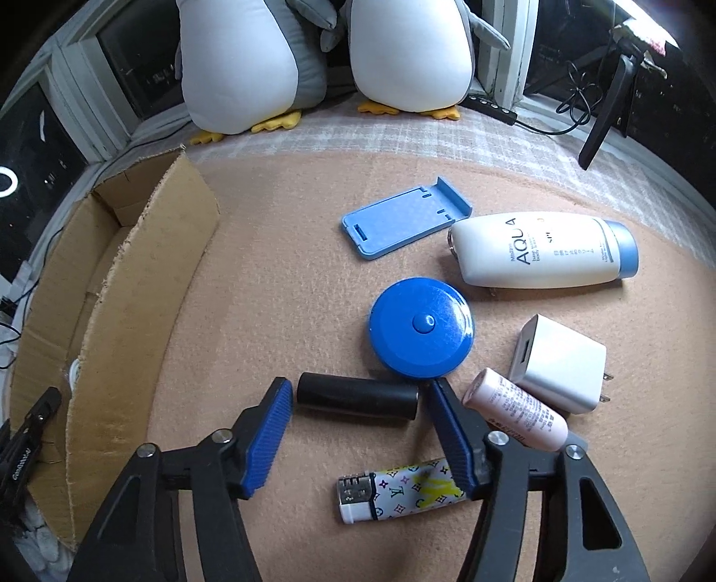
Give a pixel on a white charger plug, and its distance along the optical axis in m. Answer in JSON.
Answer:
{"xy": [559, 369], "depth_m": 0.097}

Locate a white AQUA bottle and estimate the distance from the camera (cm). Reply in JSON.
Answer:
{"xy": [541, 250], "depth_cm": 11.8}

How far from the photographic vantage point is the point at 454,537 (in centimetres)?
9.1

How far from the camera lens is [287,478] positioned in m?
0.11

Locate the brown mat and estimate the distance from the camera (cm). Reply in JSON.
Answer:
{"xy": [277, 250], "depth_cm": 16.3}

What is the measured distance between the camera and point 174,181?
11.9 centimetres

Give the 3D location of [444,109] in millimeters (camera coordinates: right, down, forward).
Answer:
(86, -204, 216)

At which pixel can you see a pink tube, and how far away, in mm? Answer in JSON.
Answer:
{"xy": [514, 414], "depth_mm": 95}

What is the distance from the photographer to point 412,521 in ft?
0.32

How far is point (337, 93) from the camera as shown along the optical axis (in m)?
0.26

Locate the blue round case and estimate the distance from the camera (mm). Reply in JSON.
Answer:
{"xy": [420, 333], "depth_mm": 120}

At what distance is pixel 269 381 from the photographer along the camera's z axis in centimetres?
13.1

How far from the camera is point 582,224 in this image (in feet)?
0.39

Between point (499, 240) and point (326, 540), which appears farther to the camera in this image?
point (499, 240)

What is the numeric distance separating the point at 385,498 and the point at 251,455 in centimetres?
6.1

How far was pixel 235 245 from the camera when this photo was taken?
0.17 meters

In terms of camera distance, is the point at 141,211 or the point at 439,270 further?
the point at 141,211

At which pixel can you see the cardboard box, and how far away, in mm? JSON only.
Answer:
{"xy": [134, 322], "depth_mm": 108}

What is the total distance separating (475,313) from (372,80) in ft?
0.75

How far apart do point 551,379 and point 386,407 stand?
0.244 feet

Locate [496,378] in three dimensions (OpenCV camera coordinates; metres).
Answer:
(0.057, 0.028, 0.102)

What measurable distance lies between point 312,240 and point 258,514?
15.7cm

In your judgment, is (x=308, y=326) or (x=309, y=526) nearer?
(x=309, y=526)
